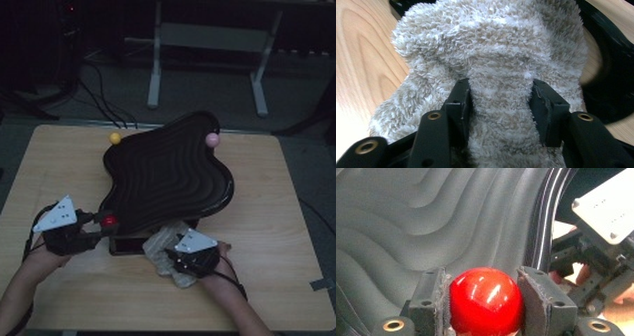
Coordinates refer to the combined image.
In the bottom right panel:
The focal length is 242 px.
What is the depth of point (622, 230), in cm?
18.1
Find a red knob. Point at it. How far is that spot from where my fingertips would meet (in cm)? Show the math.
Where the fingertips would meet: at (481, 283), depth ≈ 11.2 cm
Red knob: at (485, 307), depth ≈ 8.8 cm
Ahead = object depth − fingertip depth = 8.8 − 11.2 = -2.4 cm
Right of the fingertips ≈ 0.0 cm
Down from the fingertips ≈ 0.8 cm
Total distance = √(ahead² + right² + down²) = √((-2.4)² + 0.0² + 0.8²) = 2.5 cm
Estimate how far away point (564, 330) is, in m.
0.074
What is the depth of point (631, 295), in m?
0.277
